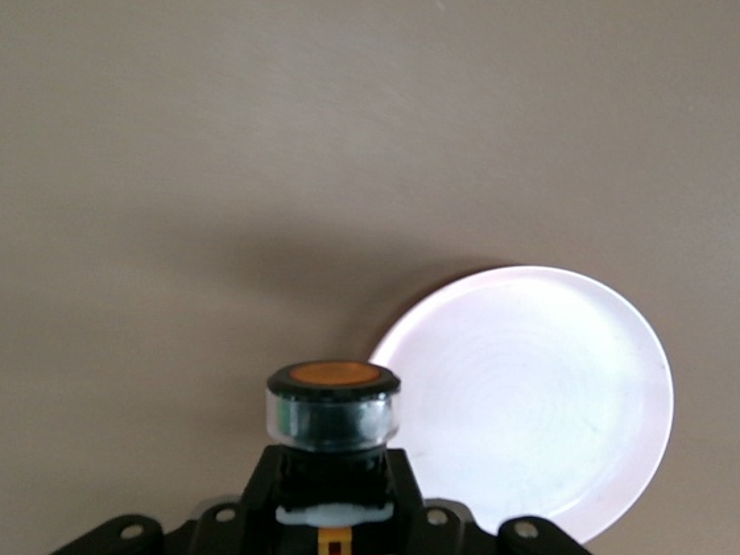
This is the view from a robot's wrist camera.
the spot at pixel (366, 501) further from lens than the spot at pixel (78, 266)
No.

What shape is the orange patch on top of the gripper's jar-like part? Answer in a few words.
Round, like a disc

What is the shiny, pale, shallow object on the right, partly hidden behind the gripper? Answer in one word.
Plate

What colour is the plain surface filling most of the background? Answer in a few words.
Brownish beige

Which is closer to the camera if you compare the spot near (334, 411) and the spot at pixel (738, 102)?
The spot near (334, 411).

